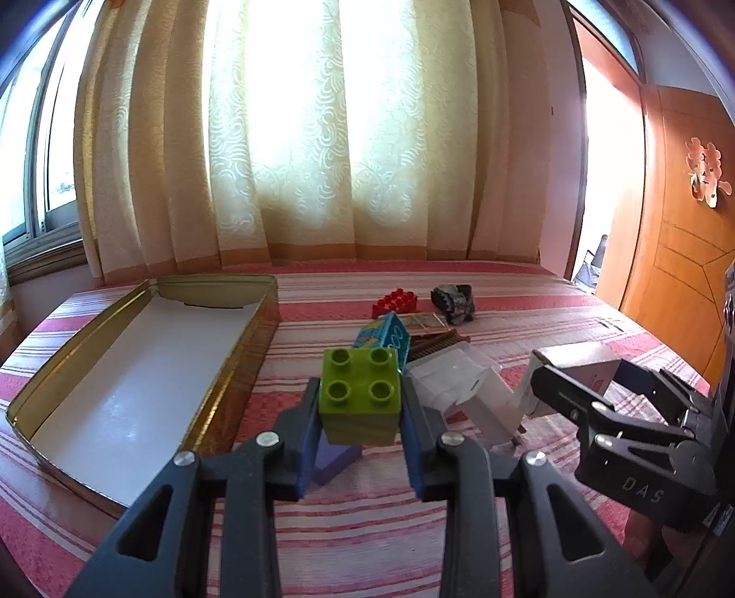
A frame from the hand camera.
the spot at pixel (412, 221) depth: 52.1 centimeters.
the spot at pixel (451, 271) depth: 52.9 centimeters.
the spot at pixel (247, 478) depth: 6.0 centimeters.
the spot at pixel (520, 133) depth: 45.4 centimeters.
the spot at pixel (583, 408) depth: 9.3 centimeters.
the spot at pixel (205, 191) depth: 39.6 centimeters.
